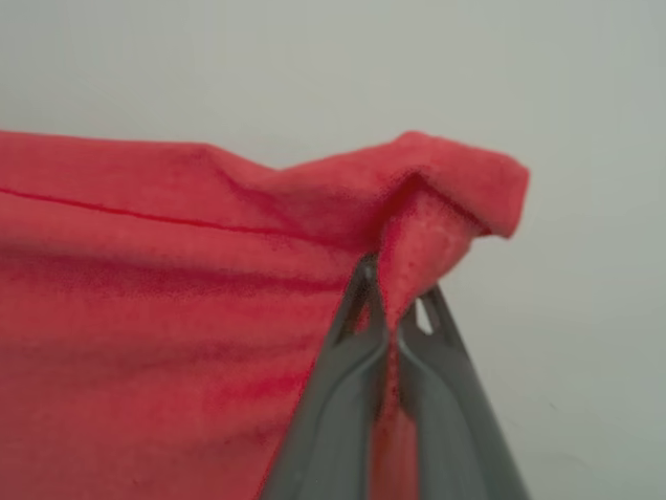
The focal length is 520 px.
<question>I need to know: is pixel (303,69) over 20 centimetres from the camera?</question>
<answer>Yep</answer>
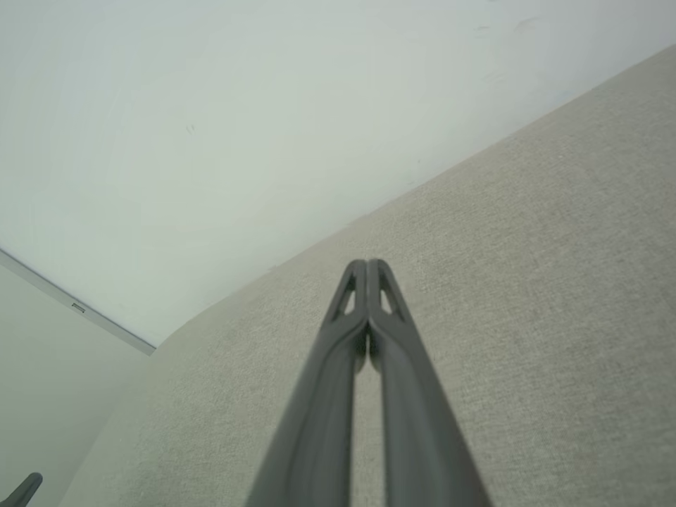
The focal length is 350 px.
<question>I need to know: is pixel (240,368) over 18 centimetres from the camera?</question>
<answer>Yep</answer>
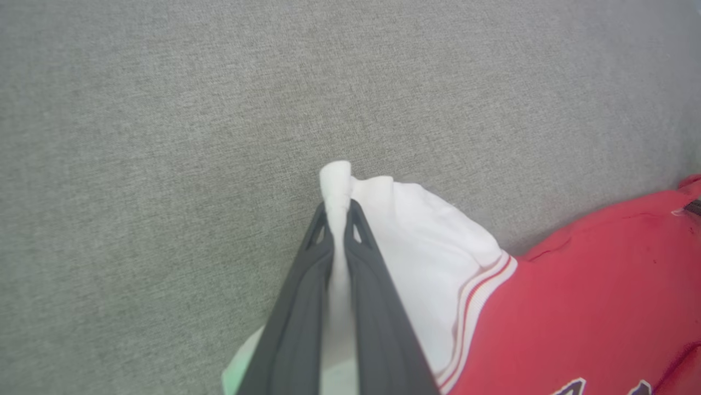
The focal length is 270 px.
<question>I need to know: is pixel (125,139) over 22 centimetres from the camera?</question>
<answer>Nope</answer>
